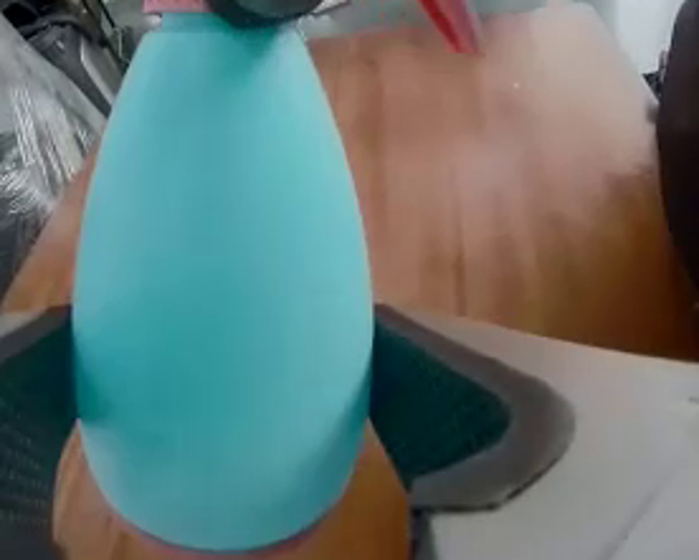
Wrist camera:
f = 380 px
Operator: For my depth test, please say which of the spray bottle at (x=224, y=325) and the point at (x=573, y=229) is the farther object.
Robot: point at (x=573, y=229)
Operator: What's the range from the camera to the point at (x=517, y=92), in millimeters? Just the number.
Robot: 320
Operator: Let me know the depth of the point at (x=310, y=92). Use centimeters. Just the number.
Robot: 6.1
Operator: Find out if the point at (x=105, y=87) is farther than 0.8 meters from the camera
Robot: yep
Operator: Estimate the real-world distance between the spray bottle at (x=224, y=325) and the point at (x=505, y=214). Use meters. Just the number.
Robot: 0.259
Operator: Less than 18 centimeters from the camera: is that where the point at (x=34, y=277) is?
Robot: nope
